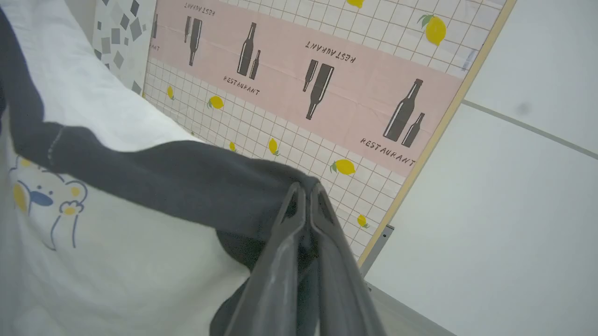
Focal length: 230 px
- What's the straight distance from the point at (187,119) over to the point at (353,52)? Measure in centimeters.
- Approx. 78.4 cm
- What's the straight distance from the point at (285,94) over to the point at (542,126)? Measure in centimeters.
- Approx. 84.6 cm
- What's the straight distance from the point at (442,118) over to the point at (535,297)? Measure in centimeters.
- Approx. 76.8 cm
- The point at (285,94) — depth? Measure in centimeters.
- Approx. 83.8 cm
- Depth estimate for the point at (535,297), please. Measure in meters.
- Approx. 0.778 m
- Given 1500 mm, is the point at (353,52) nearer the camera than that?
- Yes
